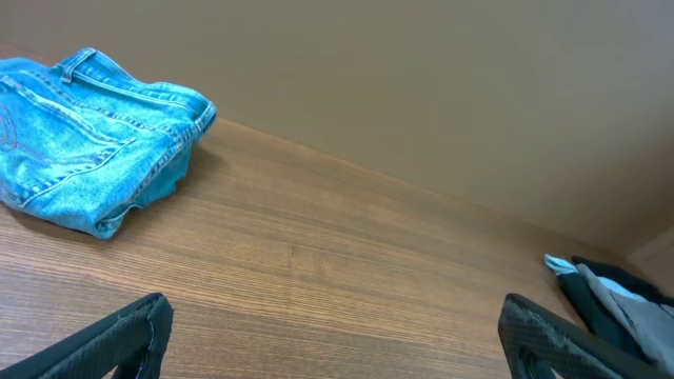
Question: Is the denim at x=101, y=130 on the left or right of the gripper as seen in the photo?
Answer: Left

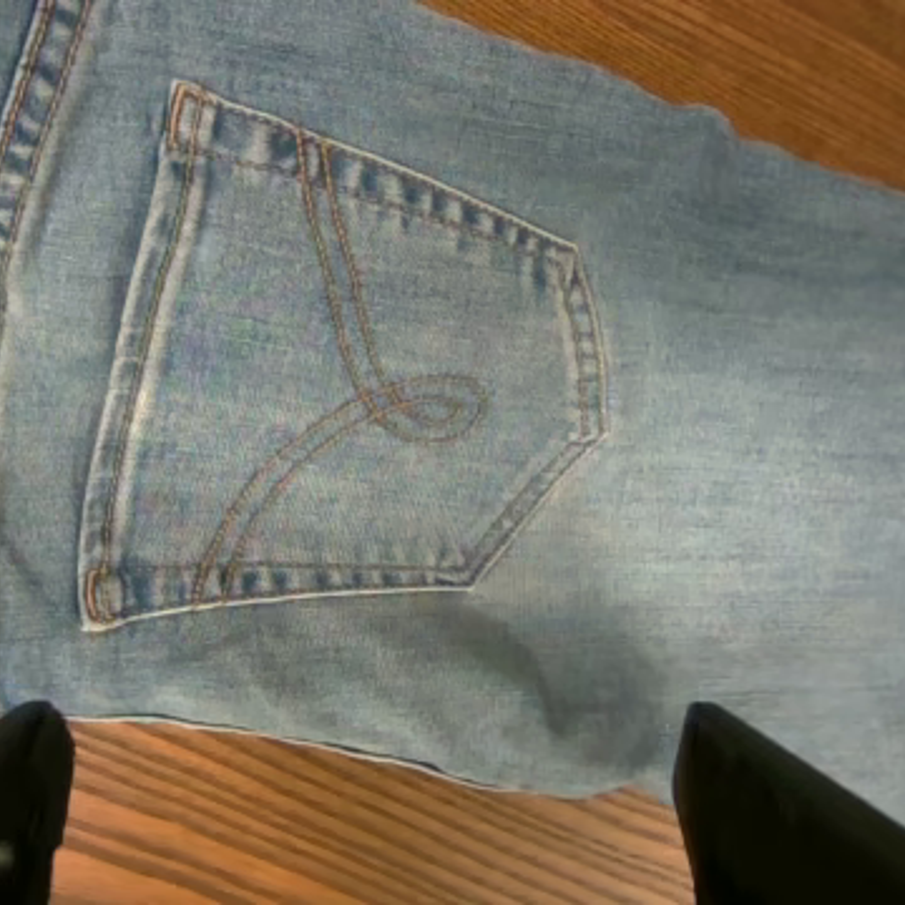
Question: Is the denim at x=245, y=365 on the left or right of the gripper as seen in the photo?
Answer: Left

